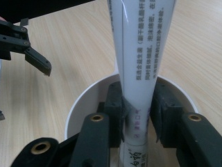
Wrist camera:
Input: Note to self: check how much farther the spot at (72,74) is from the camera than the spot at (23,141). (in millimeters) No need to be exact. Say it as you would aloud.
Output: sixty-eight millimetres
Input: Report the depth value at the tube seen at (142,52). (in millimeters) No need to be exact. Say it as you would aloud.
Output: fifty-eight millimetres
Input: Could you estimate how far the spot at (63,25) is from the camera in millimeters? No need to be exact. Say it as you would aloud.
Output: three hundred eighty-four millimetres
Input: Along the viewing direction, how far away is the spot at (209,21) in millimeters? No need to be exact. Say it as you would aloud.
Output: three hundred eleven millimetres
